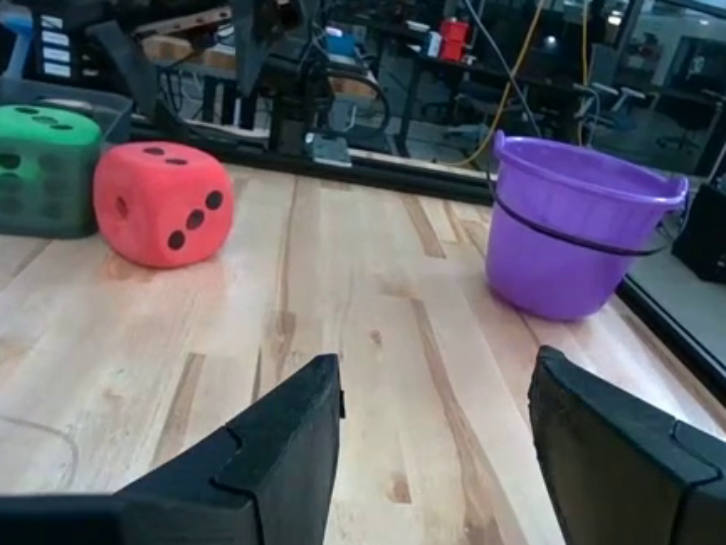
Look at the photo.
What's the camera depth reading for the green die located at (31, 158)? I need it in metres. 0.404 metres
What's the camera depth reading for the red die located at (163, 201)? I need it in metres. 0.405 metres
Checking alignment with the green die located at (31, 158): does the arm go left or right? left
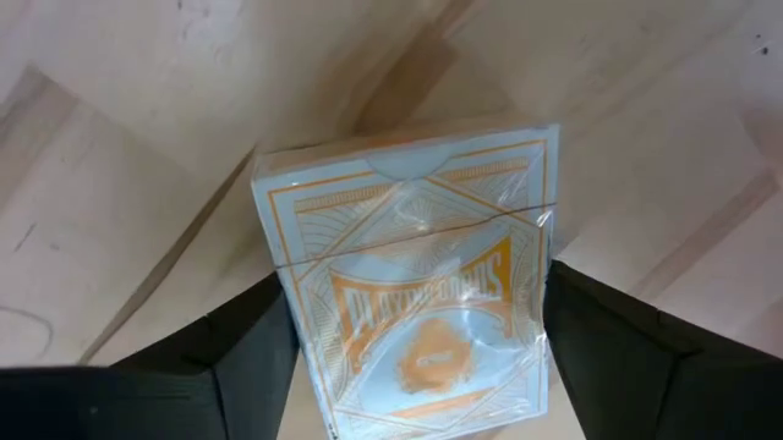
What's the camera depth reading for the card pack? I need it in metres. 0.078 metres
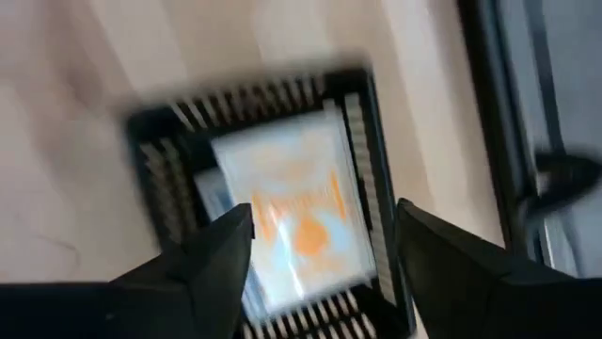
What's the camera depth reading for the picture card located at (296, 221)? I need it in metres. 0.165 metres
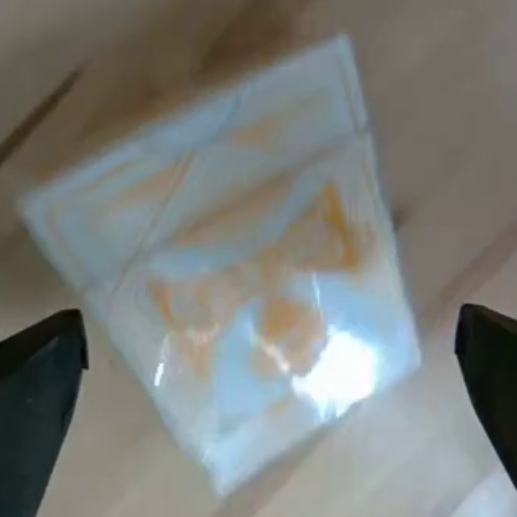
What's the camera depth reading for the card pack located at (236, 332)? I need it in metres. 0.111 metres
